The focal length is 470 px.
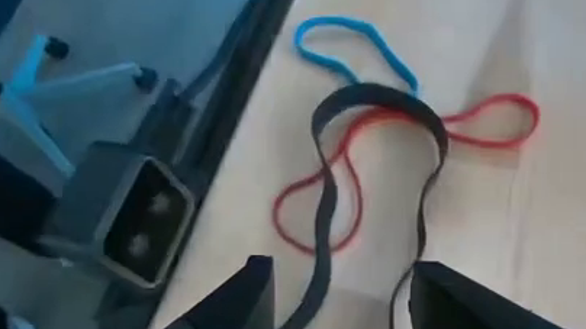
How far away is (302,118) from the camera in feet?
0.762

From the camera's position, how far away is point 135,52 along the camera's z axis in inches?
61.41

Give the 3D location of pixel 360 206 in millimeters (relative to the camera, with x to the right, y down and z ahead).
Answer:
(29, 18, 202)

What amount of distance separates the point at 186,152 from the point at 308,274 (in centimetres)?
8.2

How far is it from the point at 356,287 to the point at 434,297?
3.97 inches

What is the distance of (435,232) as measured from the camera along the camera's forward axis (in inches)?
7.51

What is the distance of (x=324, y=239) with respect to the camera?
0.641ft

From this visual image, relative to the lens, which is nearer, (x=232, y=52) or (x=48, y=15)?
(x=232, y=52)

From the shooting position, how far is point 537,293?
171 millimetres

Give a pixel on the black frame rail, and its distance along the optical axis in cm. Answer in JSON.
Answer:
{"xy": [244, 61], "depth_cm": 25.7}

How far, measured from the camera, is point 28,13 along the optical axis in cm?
177.7

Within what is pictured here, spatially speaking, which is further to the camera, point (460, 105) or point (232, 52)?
point (232, 52)

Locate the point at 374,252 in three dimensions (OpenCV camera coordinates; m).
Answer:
(0.034, 0.036, 0.191)

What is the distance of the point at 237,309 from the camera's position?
77mm

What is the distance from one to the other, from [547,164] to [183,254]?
161mm

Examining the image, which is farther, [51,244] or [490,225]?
[490,225]

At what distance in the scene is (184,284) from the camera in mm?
199
